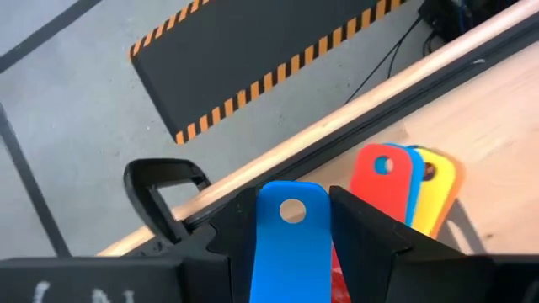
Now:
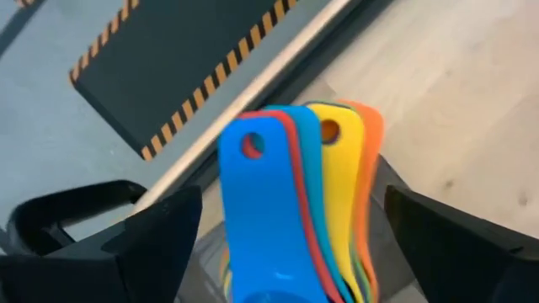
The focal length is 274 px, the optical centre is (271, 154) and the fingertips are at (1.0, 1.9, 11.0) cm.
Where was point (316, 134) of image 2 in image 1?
[421, 170]
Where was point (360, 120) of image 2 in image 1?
[453, 169]
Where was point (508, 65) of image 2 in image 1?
out of view
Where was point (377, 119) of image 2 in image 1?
[463, 170]
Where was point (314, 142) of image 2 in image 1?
[419, 176]
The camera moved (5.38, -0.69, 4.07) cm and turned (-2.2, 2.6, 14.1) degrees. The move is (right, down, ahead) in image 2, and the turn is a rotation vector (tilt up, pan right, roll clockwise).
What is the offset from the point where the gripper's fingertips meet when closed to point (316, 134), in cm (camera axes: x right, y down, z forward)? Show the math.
In image 1: (421, 170)
Lens distortion: small
With the camera's turn undone = (421, 170) rotated by (2.2, -2.6, -14.1) degrees = (404, 125)
Disparity in x = 404 − 316 = 88 px
Pixels from centre = 404 − 271 = 133 px
Depth = (focal length × move right − pixels from centre × move ahead) / disparity = (274 × 5.38 − 133 × 4.07) / 88 = (1474.12 − 541.31) / 88 = 932.81 / 88 = 10.6 cm
Right of the camera = (x − centre x) × depth / focal length = (316 − 271) × 10.6 / 274 = 1.7 cm
Down from the camera = (y − centre y) × depth / focal length = (134 − 154) × 10.6 / 274 = -0.8 cm
From the fingertips = (right, down, depth) − fingertips = (1.7, -0.8, 10.6) − (1.0, 1.9, 11.0) = (0.7, -2.7, -0.4) cm
Between the fingers? no
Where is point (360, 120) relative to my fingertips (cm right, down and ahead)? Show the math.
In image 1: (453, 169)
Lens distortion: small
With the camera's turn undone = (453, 169) rotated by (2.2, -2.6, -14.1) degrees = (433, 116)
Disparity in x = 433 − 360 = 73 px
Pixels from centre = 433 − 271 = 162 px
Depth = (focal length × move right − pixels from centre × move ahead) / disparity = (274 × 5.38 − 162 × 4.07) / 73 = (1474.12 − 659.34) / 73 = 814.78 / 73 = 11.2 cm
Right of the camera = (x − centre x) × depth / focal length = (360 − 271) × 11.2 / 274 = 3.6 cm
Down from the camera = (y − centre y) × depth / focal length = (120 − 154) × 11.2 / 274 = -1.4 cm
From the fingertips = (right, down, depth) − fingertips = (3.6, -1.4, 11.2) − (1.0, 1.9, 11.0) = (2.6, -3.3, 0.2) cm
Between the fingers? no
